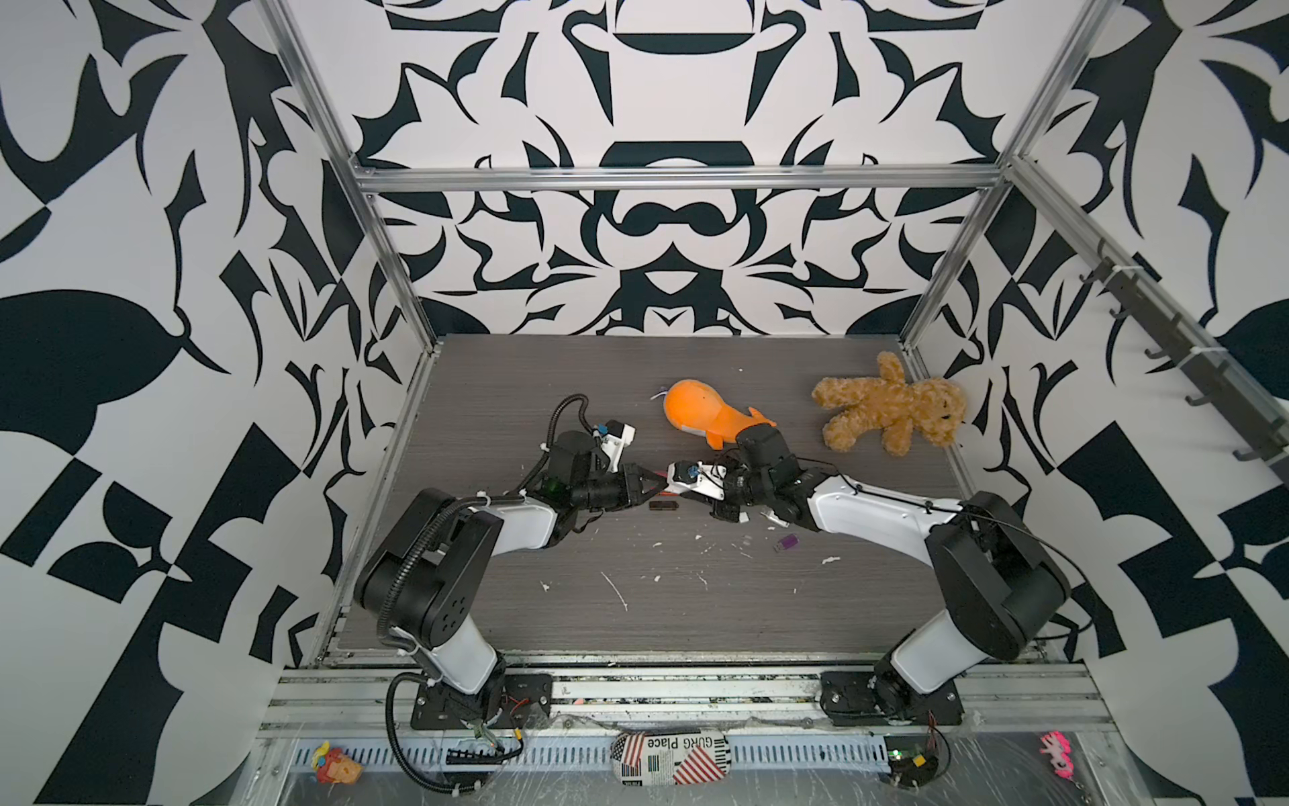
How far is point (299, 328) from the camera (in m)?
0.821
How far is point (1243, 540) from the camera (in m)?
0.579
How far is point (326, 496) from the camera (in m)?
0.894
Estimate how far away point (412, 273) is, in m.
1.121
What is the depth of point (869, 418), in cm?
102.4
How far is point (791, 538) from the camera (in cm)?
91.6
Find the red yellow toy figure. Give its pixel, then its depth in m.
(330, 764), 0.679 m
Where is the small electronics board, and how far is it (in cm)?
(908, 755), 72.7 cm
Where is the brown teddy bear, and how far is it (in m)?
(932, 410), 1.000 m
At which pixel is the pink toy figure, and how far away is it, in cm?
(1059, 749), 71.2 cm
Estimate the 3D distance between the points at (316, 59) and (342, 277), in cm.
34.3
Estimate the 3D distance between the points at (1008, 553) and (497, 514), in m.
0.519
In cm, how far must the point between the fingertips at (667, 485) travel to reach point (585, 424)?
17.7
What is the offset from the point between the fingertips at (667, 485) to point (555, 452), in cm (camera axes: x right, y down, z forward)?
-16.6, -7.4, -15.1
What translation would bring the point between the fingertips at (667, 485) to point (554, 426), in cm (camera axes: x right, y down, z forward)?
-16.9, -11.0, -14.9
